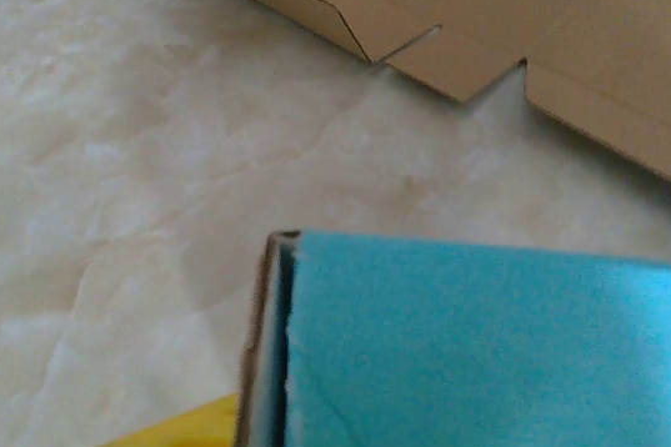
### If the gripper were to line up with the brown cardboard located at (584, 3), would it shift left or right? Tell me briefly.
Compared with the jaws, the brown cardboard located at (584, 3) is off to the right.

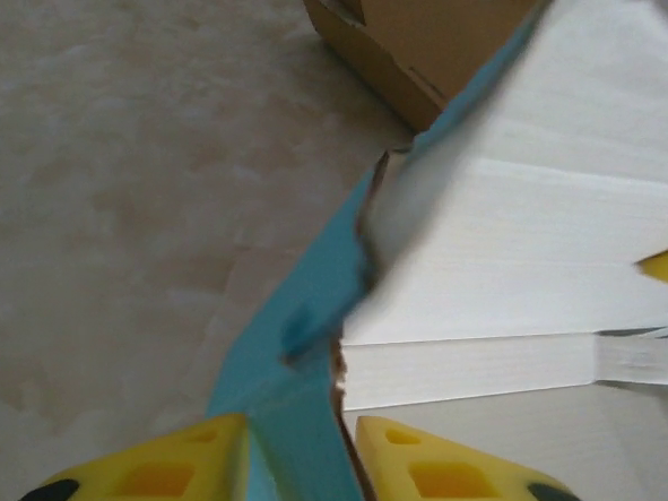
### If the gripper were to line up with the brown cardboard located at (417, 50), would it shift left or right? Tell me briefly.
Compared with the jaws, the brown cardboard located at (417, 50) is off to the right.

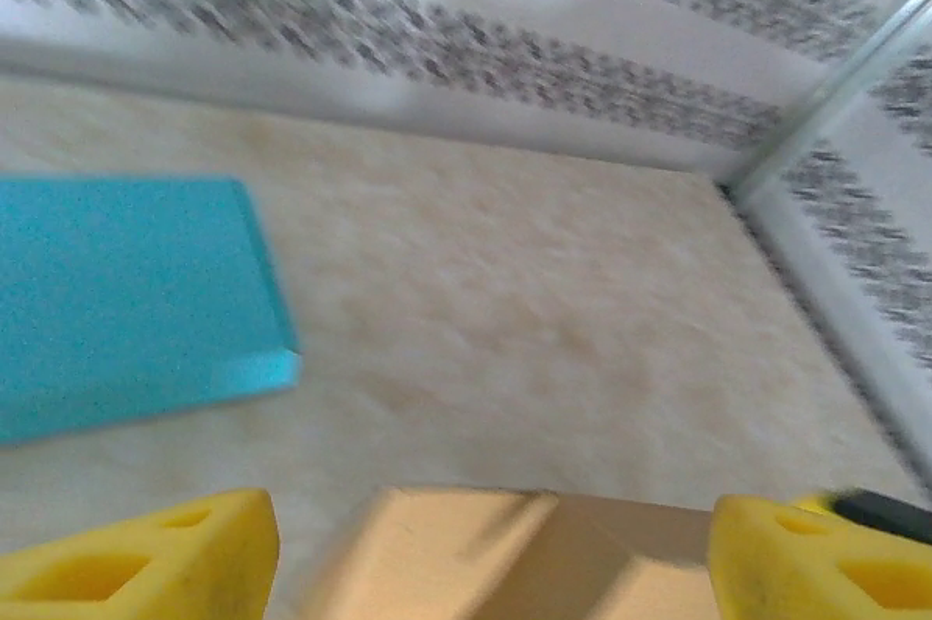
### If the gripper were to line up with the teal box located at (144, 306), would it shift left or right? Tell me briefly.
Compared with the jaws, the teal box located at (144, 306) is off to the left.

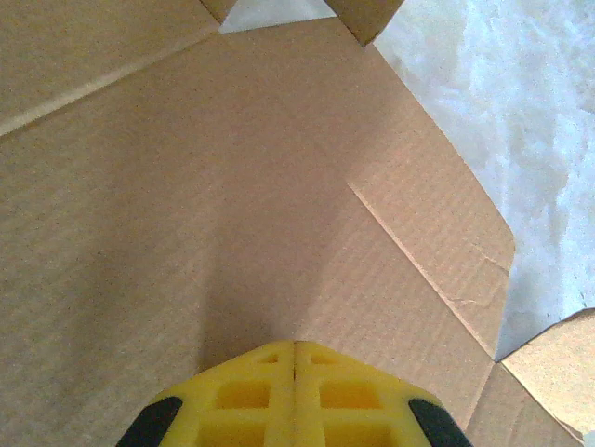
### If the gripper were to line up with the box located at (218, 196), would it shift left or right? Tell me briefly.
Compared with the jaws, the box located at (218, 196) is off to the left.

